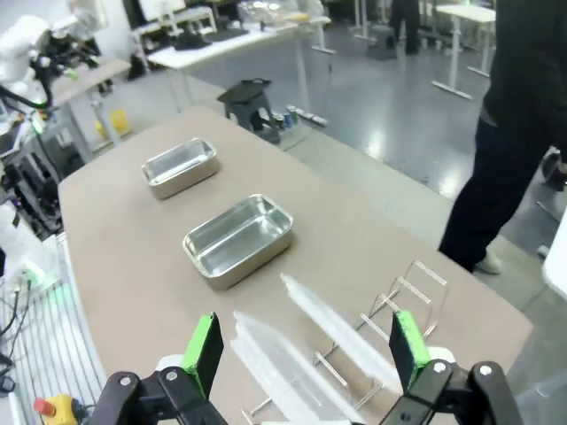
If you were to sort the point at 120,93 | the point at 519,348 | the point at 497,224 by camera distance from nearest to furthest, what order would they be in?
the point at 519,348
the point at 497,224
the point at 120,93

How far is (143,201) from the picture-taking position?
0.757 m

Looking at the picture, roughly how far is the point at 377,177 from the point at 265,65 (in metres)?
2.628

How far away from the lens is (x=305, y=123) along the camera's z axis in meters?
2.670

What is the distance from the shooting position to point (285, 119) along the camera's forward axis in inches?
105.48

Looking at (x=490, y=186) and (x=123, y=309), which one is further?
(x=490, y=186)

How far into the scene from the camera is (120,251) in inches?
25.60

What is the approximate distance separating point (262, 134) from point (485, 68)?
111.90 inches

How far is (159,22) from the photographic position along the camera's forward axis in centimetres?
434.9

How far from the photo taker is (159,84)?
4.092 metres

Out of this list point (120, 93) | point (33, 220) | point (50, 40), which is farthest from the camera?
point (120, 93)

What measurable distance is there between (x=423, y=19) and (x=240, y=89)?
11.689 feet

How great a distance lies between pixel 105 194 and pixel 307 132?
2000 millimetres

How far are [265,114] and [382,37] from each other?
2.349 meters

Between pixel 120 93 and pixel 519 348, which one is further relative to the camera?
pixel 120 93

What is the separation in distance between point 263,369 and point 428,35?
17.279 feet

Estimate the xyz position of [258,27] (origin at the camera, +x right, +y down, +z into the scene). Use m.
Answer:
(-0.172, -1.307, 1.883)

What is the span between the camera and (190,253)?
0.551 meters

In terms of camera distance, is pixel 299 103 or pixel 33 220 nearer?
pixel 33 220

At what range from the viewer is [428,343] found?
0.421 metres

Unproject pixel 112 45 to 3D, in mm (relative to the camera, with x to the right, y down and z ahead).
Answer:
(-3079, -3167, 4595)

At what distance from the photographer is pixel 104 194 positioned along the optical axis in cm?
81.2

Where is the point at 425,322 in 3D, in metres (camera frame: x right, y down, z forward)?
(0.219, 0.157, 0.447)
